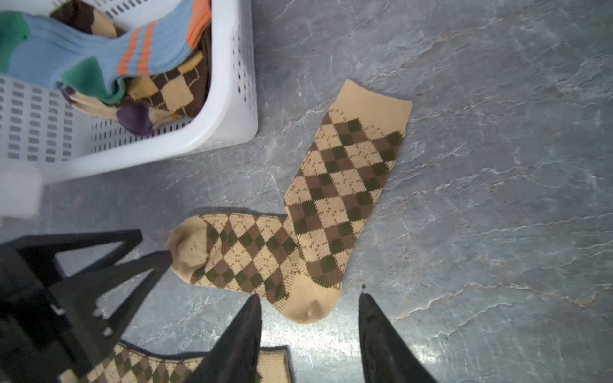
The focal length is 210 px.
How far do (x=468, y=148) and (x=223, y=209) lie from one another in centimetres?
23.7

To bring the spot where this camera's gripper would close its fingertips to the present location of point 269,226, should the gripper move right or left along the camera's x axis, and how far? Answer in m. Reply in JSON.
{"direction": "left", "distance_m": 0.038}

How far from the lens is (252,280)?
0.704 ft

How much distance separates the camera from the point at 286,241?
0.209 m

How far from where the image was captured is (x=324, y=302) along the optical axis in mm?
190

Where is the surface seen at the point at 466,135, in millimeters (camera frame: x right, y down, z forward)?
(130, -39, 177)

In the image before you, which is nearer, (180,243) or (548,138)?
(548,138)

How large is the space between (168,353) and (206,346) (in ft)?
0.170

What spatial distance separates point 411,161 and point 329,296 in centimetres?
13.1

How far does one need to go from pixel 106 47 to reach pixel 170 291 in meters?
0.263

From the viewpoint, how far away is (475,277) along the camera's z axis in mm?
166

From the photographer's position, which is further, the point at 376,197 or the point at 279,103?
the point at 279,103

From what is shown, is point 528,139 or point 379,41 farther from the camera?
point 379,41

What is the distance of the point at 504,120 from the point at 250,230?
0.238m

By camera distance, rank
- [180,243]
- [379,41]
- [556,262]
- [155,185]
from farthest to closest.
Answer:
1. [155,185]
2. [180,243]
3. [379,41]
4. [556,262]

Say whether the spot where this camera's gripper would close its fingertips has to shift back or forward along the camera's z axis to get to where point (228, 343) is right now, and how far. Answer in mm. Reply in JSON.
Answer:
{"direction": "back", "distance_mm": 33}

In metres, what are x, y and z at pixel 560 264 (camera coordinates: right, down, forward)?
(0.180, 0.052, 0.152)

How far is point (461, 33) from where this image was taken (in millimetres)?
185

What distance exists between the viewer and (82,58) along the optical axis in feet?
0.791

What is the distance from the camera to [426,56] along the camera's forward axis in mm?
191

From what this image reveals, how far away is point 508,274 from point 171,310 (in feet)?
1.053

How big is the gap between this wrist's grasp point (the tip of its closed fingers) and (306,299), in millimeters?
110

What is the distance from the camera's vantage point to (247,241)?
0.219m

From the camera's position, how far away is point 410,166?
0.186 metres

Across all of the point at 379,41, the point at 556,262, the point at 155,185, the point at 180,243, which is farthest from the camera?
the point at 155,185

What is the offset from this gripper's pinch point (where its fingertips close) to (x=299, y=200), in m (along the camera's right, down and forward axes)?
(-0.009, -0.038, 0.107)

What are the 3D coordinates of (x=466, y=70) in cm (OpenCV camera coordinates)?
(13.4, -9.1, 18.1)
